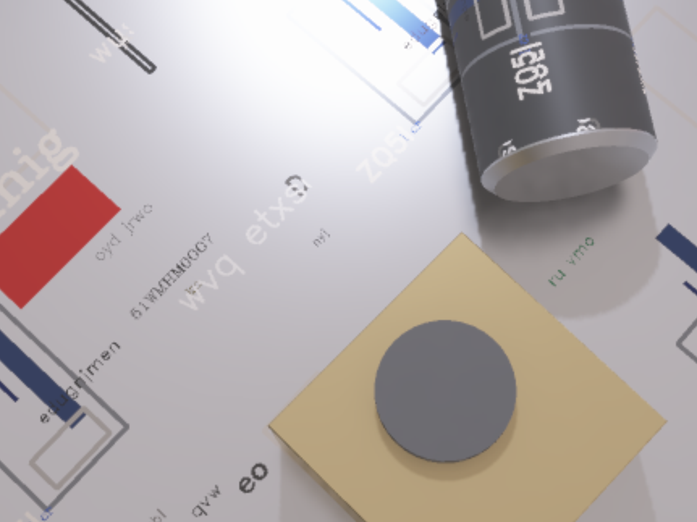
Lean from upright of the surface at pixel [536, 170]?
0°
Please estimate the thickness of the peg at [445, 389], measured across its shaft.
1.8 in
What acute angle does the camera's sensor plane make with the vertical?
75°
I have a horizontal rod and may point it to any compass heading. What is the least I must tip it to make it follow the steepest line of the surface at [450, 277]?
0°
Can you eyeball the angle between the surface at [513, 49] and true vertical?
60°
